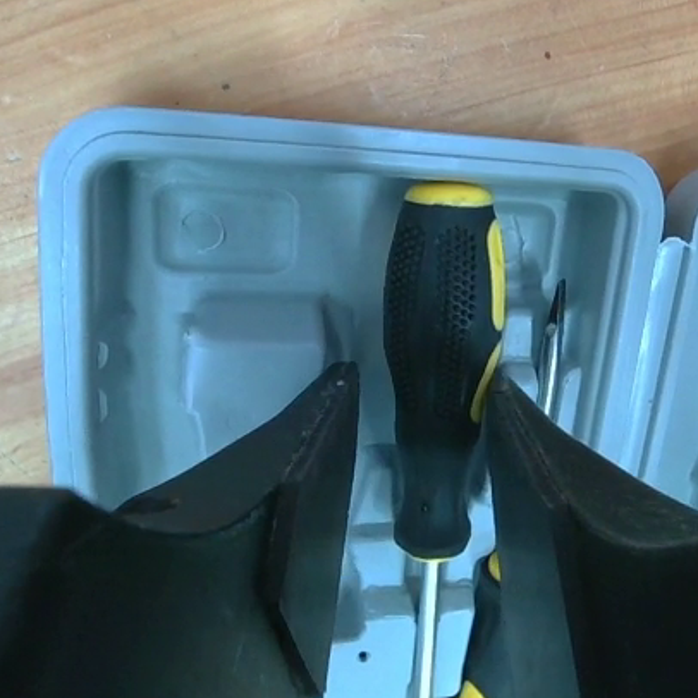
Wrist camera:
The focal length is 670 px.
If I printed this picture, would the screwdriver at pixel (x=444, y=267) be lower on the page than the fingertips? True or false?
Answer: False.
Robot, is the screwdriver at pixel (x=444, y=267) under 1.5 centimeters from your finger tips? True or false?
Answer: False.
